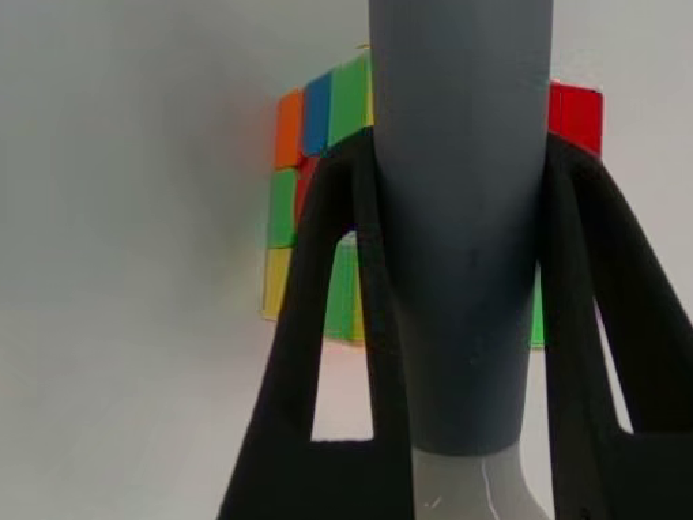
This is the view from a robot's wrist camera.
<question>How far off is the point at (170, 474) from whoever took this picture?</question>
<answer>211 mm</answer>
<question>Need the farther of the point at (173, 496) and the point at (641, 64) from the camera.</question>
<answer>the point at (641, 64)</answer>
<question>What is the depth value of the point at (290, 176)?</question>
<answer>209 mm</answer>
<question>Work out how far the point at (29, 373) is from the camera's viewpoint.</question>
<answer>199 mm</answer>
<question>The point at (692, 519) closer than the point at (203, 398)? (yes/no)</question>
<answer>yes</answer>
